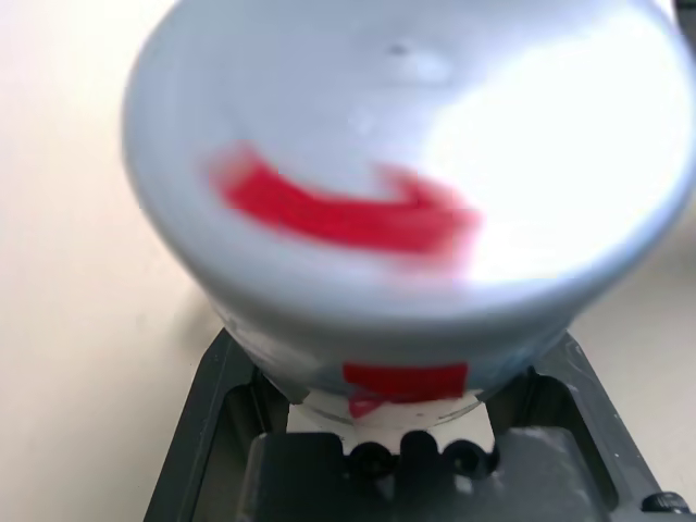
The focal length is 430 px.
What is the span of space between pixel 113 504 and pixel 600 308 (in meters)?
0.257

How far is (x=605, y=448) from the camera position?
6.7 cm

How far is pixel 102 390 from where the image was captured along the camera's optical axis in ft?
0.652

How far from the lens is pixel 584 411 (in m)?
0.073

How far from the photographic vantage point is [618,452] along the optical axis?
6.6cm

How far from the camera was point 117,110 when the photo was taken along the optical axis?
1.020 ft

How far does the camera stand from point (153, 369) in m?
0.206

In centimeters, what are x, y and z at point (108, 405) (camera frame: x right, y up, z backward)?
(-11.1, -6.5, -19.6)

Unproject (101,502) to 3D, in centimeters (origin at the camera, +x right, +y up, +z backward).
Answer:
(-10.1, -9.8, -17.4)

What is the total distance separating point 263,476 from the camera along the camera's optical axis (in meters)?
0.058

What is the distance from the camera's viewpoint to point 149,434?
0.621 ft

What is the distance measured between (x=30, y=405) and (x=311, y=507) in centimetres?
20.1

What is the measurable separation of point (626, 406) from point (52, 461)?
0.264 metres

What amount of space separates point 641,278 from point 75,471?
12.13 inches

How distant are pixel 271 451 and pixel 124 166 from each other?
0.272m

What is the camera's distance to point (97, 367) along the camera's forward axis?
0.205m

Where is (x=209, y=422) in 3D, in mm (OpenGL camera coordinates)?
(-25, -28, -75)
